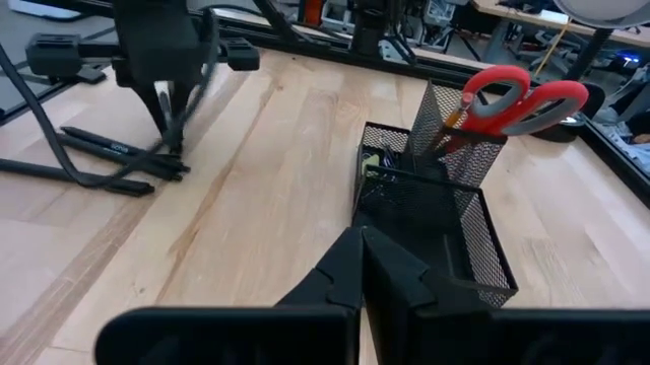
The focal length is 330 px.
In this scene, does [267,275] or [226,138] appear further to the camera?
[226,138]

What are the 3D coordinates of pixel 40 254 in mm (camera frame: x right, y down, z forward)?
(-198, 49, 225)

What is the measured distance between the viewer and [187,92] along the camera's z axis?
304mm

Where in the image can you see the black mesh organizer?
(432, 207)

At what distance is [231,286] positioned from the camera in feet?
0.761

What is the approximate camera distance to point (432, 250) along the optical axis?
283mm

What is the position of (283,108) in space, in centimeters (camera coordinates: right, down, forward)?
(-5.6, -9.9, 43.3)

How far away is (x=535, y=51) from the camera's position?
3323mm

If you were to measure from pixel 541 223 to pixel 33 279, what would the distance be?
43.6 centimetres

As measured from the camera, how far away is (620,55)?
3.336 metres

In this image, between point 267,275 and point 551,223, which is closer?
point 267,275

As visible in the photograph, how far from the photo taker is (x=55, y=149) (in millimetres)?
291

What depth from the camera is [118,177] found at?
0.284 metres

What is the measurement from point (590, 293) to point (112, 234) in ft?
1.294

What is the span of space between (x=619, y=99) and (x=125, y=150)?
3376 millimetres

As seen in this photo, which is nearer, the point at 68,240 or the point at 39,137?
the point at 68,240

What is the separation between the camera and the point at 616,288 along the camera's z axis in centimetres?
28.8

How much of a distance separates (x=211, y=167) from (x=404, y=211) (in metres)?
0.190
